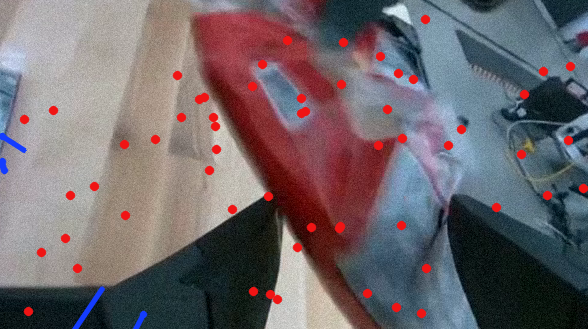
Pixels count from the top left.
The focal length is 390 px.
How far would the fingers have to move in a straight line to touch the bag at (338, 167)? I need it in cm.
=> 1.9 cm.
